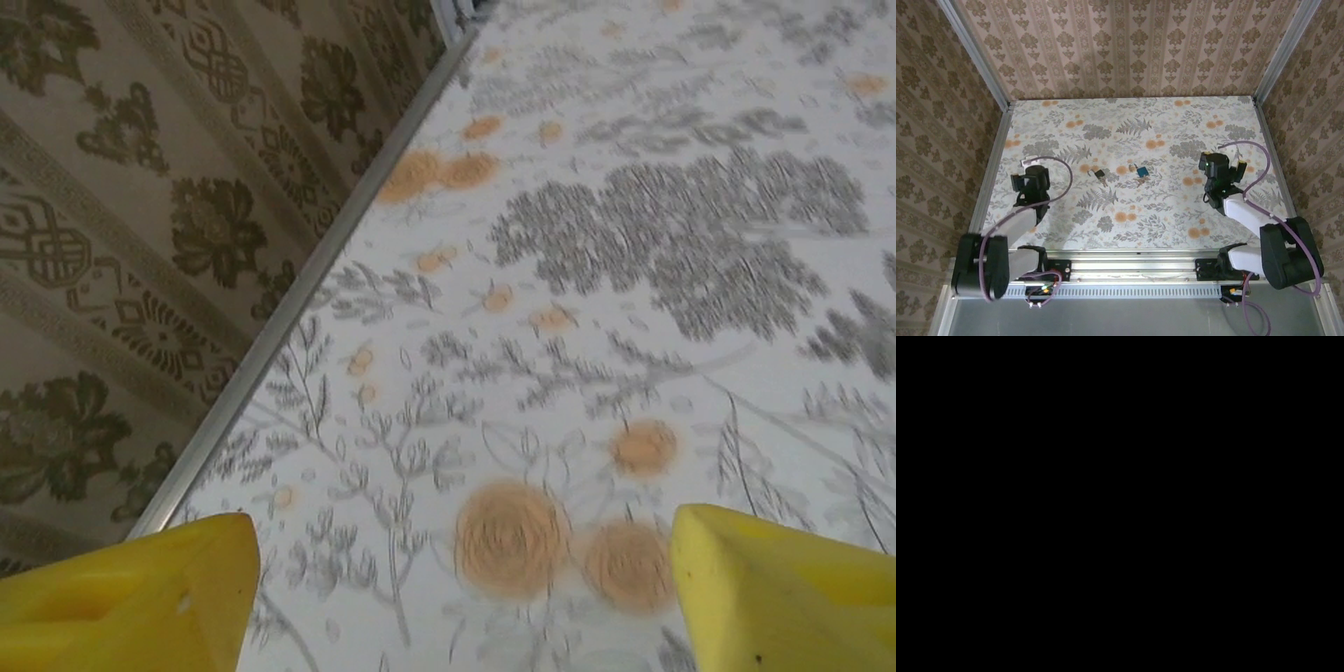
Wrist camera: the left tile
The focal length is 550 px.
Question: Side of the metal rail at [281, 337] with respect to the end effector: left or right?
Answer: left

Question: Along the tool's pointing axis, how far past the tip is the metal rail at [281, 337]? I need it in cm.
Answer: 20.1

